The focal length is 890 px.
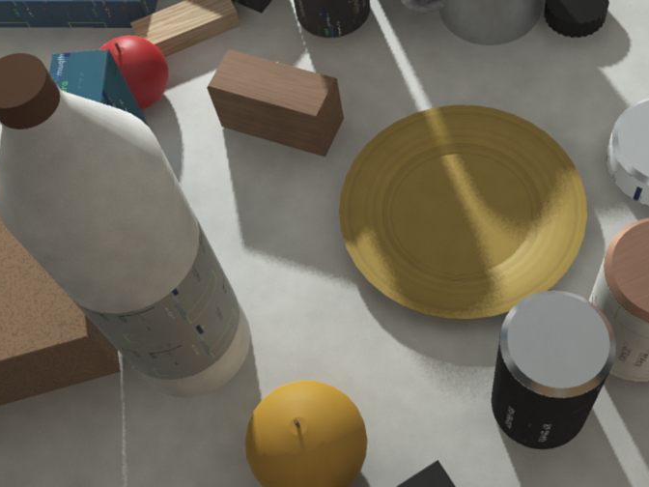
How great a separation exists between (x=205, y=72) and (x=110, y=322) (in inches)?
12.87

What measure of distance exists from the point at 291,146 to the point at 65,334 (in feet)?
0.795

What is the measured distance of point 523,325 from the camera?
512mm

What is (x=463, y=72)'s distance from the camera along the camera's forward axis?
752mm

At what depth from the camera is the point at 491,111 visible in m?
0.714

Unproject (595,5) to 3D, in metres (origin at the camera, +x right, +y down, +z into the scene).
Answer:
(0.231, -0.203, 0.747)

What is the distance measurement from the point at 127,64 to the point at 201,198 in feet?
0.407

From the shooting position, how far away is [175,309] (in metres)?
0.529

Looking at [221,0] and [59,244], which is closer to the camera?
[59,244]

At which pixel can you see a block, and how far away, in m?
[186,24], 0.788 m

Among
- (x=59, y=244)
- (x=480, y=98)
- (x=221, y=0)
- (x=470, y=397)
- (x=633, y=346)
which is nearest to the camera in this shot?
(x=59, y=244)

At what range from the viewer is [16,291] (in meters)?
0.624

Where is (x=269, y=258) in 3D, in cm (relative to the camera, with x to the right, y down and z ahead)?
(-4.2, 1.2, 69.2)

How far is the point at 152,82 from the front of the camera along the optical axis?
29.04 inches

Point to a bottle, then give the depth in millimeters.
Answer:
(113, 229), 442 millimeters

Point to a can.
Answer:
(550, 367)

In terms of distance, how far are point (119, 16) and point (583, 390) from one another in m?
0.538

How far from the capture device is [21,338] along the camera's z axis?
60.7 centimetres

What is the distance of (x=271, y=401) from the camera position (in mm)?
569

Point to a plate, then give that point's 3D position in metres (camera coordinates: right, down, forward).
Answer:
(463, 211), at (0.108, -0.025, 0.686)

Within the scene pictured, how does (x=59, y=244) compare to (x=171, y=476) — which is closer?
(x=59, y=244)
